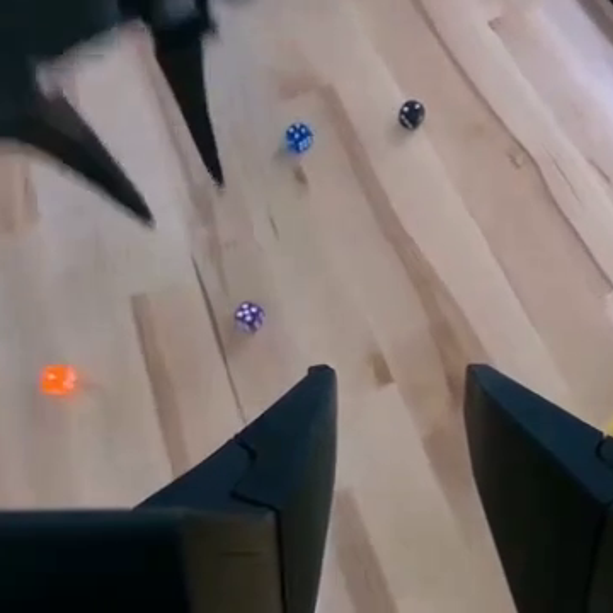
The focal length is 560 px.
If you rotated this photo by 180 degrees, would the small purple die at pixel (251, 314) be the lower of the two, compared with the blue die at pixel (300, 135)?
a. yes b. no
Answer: b
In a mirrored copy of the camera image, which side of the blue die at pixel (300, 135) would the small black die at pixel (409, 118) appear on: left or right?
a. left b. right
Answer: a
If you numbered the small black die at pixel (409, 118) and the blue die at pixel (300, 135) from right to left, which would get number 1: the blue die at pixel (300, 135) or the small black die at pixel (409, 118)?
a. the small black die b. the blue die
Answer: a
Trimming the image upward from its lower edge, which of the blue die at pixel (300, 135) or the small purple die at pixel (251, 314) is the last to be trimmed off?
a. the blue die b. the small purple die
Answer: a
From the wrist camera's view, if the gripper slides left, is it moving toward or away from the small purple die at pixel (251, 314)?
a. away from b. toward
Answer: b
